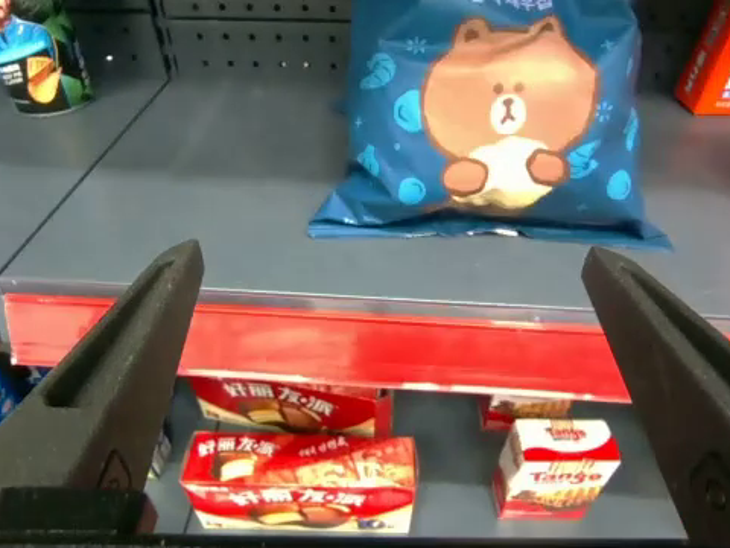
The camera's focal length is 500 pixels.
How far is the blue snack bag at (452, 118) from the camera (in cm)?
27.5
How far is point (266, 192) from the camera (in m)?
0.334
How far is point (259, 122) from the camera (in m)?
0.410
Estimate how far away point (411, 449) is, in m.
0.515
